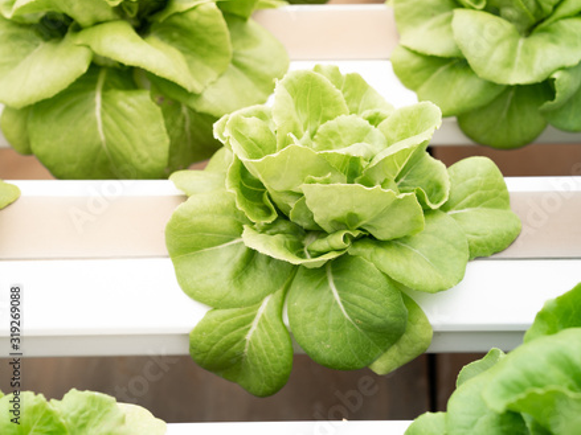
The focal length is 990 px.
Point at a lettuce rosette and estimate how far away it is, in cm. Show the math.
Pixel: (327, 230)
Opposite edges: (192, 331), (486, 159)
Size in the image = sqrt((486 - 192)^2 + (331 - 159)^2) = 341 px
Physical size ≈ 22.0 cm
Depth = focal length * physical size / size in the image = 990 * 22.0 / 341 = 63.9 cm
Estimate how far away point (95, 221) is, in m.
0.691
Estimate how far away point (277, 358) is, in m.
0.653
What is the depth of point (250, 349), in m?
0.657
